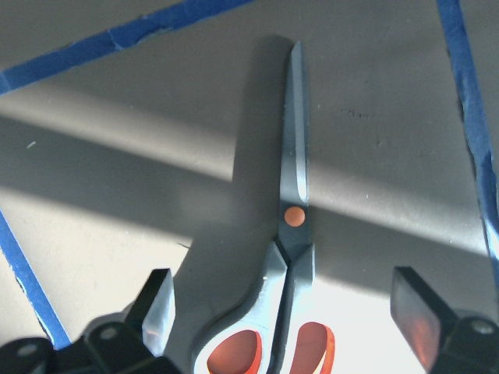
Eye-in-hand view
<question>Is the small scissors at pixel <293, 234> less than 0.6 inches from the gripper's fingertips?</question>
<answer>nope</answer>
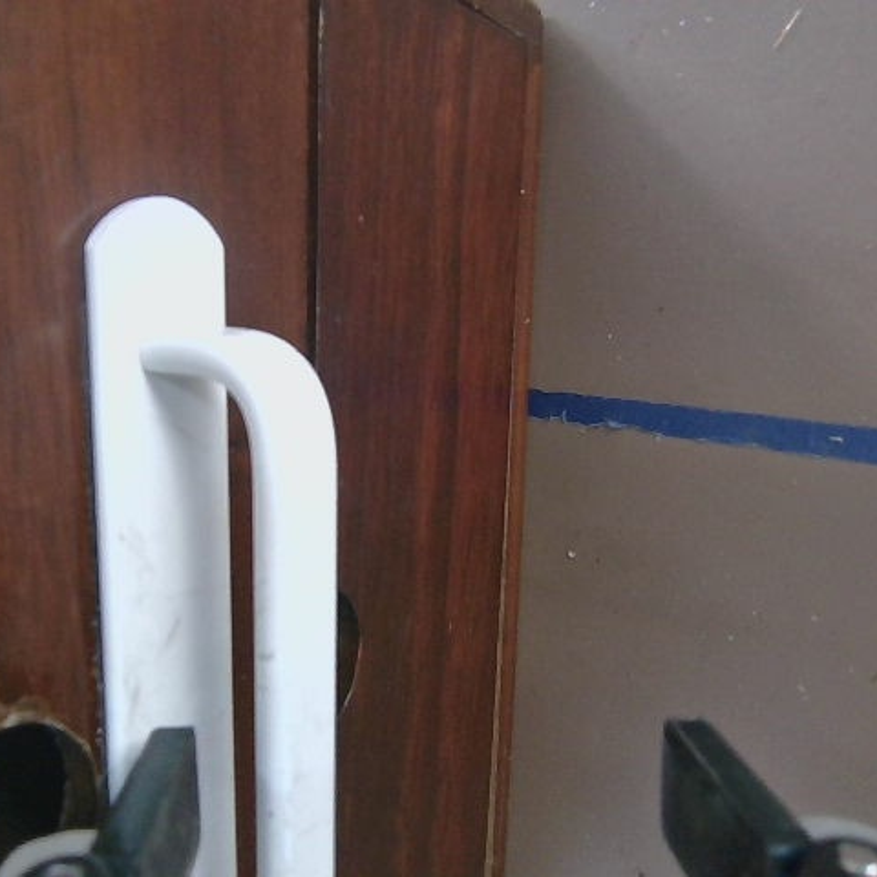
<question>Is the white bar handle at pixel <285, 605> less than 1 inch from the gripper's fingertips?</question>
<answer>nope</answer>
